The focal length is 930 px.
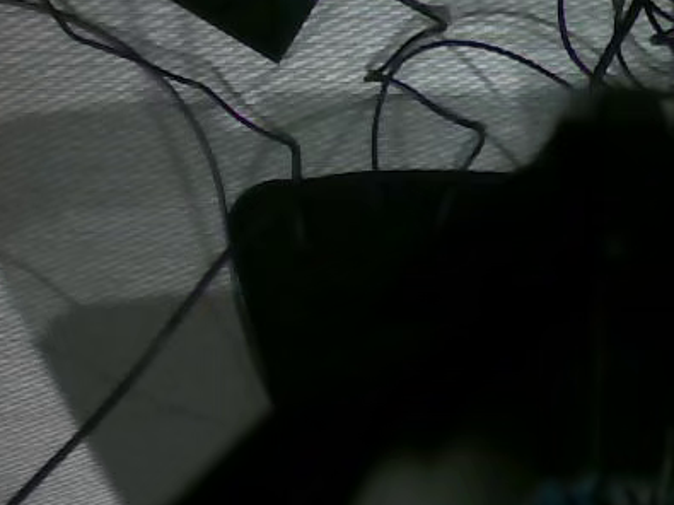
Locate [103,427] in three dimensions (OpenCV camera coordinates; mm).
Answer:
(-210, 167, 1022)

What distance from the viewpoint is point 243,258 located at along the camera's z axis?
81.1 centimetres

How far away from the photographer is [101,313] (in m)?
0.93

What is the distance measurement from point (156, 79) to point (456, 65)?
0.757 feet

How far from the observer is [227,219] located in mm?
825

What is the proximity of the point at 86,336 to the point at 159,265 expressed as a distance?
0.12 meters

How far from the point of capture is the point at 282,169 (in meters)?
0.78

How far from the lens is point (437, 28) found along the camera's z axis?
0.67 m

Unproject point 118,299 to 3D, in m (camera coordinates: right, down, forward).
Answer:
(-0.178, 0.039, 0.916)

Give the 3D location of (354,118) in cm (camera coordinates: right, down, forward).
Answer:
(1.6, -10.3, 73.8)

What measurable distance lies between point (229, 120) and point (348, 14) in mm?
136

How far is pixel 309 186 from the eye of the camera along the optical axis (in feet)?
2.54

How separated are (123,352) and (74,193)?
167 millimetres

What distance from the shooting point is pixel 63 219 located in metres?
0.88

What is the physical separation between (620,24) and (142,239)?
450 millimetres

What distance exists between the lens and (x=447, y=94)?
2.294 feet

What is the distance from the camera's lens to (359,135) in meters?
0.74
